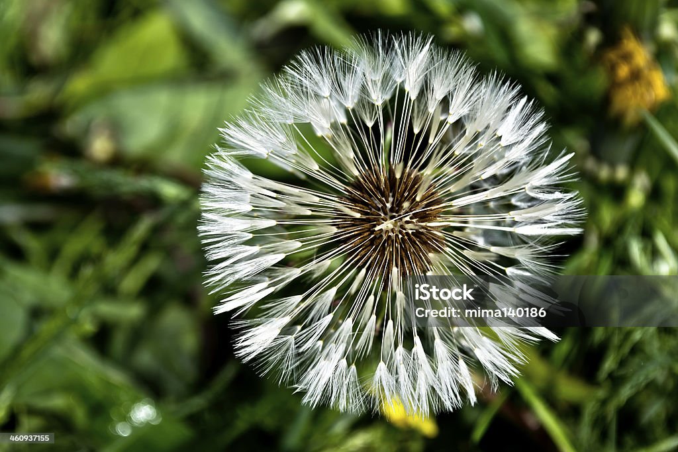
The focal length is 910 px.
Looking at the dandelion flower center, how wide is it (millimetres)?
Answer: 14 mm.
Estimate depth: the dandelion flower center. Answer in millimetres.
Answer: 109 mm.
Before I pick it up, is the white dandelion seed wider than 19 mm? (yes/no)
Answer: Yes.
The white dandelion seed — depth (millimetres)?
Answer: 109 mm.
